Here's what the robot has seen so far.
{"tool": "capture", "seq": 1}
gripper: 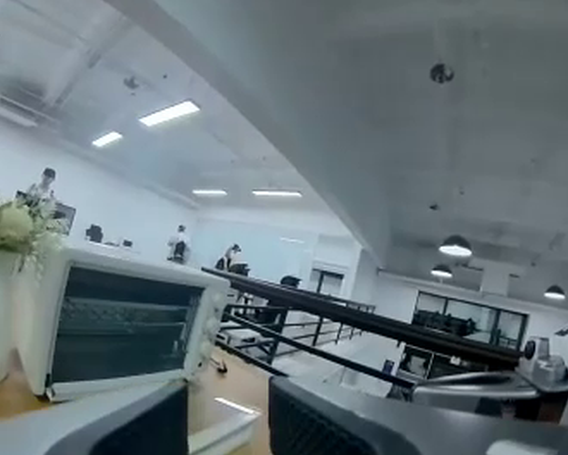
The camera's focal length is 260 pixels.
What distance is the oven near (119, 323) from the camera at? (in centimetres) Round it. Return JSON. {"result_cm": 41}
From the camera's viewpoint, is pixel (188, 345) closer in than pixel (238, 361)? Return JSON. {"result": true}
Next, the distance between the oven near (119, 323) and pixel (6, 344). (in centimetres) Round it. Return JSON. {"result_cm": 21}
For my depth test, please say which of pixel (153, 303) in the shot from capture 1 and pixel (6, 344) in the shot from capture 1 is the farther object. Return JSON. {"result": "pixel (153, 303) in the shot from capture 1"}
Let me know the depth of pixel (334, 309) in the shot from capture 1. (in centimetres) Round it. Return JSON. {"result_cm": 113}
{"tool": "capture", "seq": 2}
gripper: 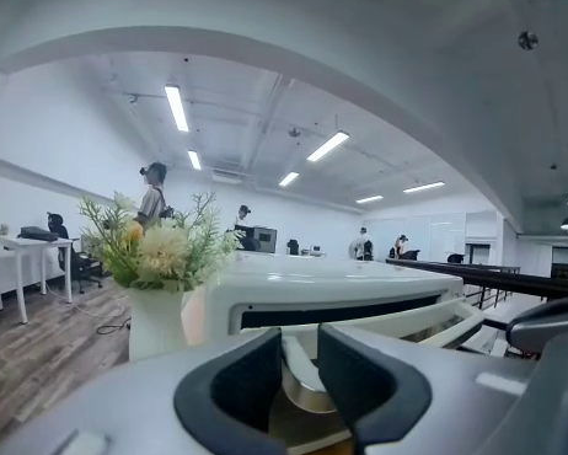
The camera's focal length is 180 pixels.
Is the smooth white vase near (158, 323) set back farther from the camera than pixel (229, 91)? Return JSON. {"result": false}
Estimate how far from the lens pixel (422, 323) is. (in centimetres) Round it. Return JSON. {"result_cm": 15}
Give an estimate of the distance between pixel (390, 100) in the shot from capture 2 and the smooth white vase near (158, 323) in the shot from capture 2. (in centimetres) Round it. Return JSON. {"result_cm": 166}
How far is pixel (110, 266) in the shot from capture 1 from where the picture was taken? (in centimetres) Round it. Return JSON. {"result_cm": 36}
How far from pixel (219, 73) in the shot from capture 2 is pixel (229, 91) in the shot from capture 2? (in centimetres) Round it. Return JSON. {"result_cm": 41}
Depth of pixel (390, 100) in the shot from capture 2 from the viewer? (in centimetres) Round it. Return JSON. {"result_cm": 109}
